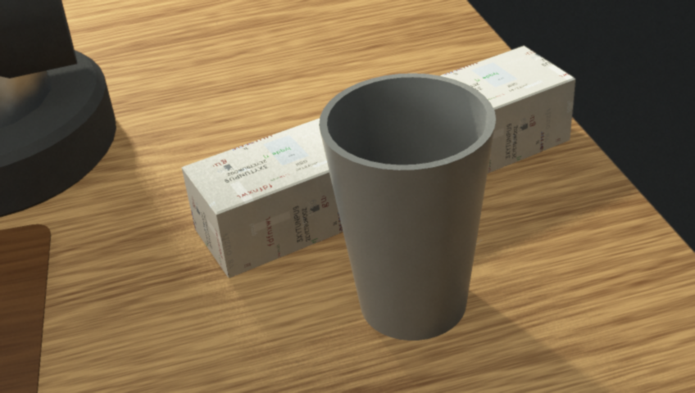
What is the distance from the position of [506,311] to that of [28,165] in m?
0.242

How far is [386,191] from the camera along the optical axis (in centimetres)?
33.3

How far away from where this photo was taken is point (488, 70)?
48.2 cm

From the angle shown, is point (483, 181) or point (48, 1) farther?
point (48, 1)

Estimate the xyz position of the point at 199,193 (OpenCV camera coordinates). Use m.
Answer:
(-0.066, -0.001, 0.419)

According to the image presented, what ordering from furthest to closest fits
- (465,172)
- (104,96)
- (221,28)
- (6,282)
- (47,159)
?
(221,28) > (104,96) > (47,159) > (6,282) > (465,172)

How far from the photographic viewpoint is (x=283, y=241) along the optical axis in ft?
1.414

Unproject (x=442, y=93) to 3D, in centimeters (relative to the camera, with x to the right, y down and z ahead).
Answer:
(3.8, -4.1, 37.2)

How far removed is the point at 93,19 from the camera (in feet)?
2.124

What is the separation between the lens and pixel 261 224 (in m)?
0.419

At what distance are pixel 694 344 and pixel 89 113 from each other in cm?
31.1

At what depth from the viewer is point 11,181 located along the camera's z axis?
46.2cm

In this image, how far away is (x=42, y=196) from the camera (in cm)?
47.6

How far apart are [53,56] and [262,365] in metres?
0.191

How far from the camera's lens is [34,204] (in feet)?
1.564

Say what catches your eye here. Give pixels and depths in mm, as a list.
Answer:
- cup (410, 205): 336 mm

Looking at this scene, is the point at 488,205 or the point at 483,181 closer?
the point at 483,181
